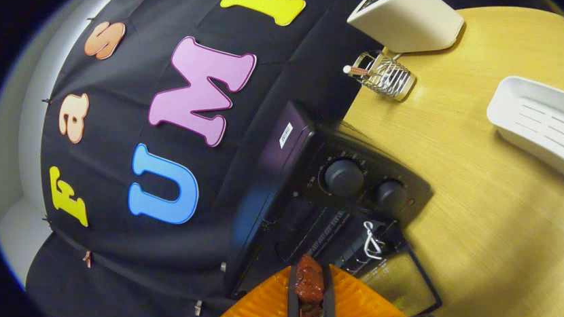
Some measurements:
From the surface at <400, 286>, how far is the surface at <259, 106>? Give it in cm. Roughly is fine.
66 centimetres

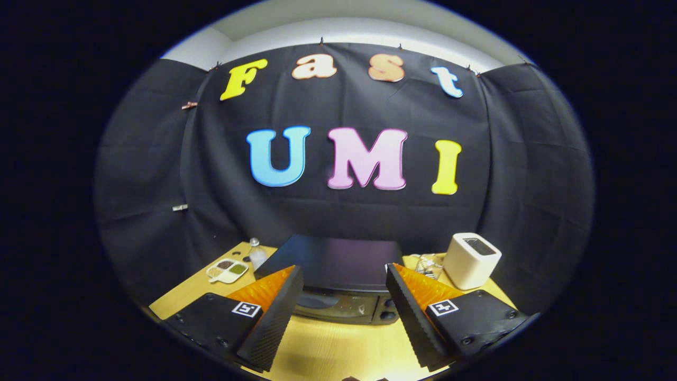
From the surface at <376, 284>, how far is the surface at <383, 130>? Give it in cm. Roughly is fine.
72 centimetres

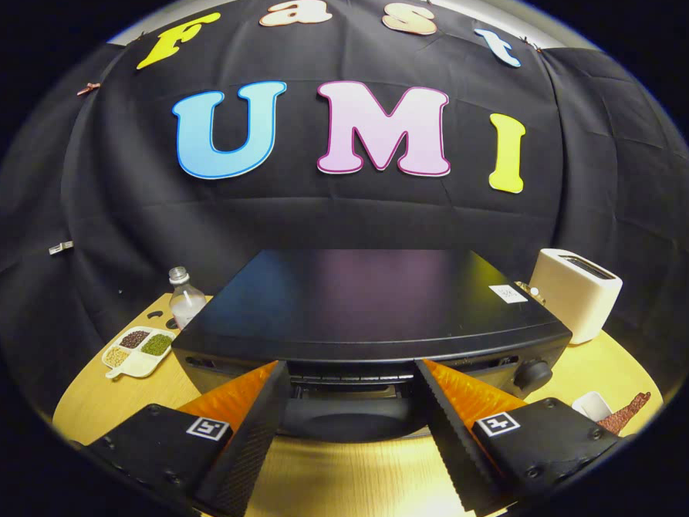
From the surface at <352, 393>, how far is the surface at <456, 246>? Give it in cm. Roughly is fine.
66 centimetres

